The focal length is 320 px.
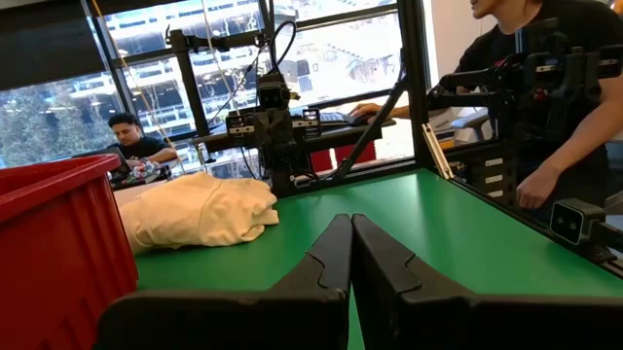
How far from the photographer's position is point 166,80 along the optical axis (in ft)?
9.702

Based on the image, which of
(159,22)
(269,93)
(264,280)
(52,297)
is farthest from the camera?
(159,22)

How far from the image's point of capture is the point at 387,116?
2.697 feet

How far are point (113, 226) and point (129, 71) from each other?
294.3cm

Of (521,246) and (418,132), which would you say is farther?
(418,132)

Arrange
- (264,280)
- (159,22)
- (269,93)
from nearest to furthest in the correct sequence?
1. (264,280)
2. (269,93)
3. (159,22)

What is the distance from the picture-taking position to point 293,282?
0.206 ft

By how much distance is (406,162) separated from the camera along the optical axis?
80.5 centimetres

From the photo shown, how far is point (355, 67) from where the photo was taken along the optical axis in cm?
306.4

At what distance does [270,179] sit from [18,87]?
10.942ft

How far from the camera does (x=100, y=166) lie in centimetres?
41.9

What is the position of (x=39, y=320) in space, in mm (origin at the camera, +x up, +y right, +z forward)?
(-138, -267, 304)

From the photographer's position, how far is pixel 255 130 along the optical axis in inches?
23.13

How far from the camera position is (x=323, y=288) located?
60 mm

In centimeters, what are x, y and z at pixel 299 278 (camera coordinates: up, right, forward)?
(-2.0, -0.3, 6.4)

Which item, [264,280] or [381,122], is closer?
[264,280]

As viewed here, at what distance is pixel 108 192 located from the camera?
1.458 feet

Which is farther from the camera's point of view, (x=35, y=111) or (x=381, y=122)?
(x=35, y=111)

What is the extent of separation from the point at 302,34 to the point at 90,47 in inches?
74.43

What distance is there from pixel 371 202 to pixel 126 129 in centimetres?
278.3

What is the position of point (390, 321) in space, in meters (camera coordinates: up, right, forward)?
(-0.029, 0.016, 0.064)

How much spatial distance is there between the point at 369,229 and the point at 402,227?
0.456 meters

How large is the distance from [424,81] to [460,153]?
0.648ft
